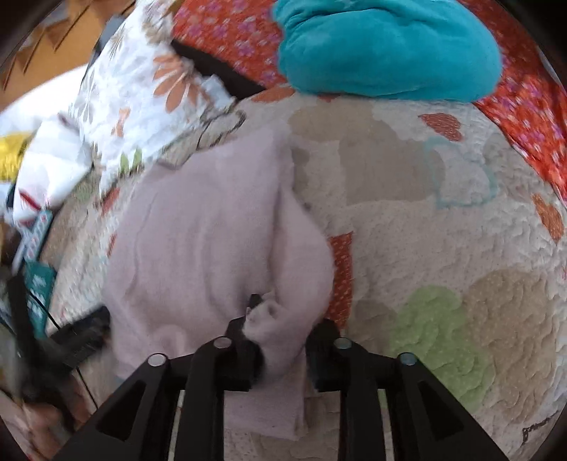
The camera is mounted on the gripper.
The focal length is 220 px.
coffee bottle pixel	No coffee bottle in this image
pixel (371, 308) depth value	12.9 cm
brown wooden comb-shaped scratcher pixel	Not in this picture
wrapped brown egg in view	No
distant one of pixel (175, 324), the white floral cloth located at (141, 99)	The white floral cloth located at (141, 99)
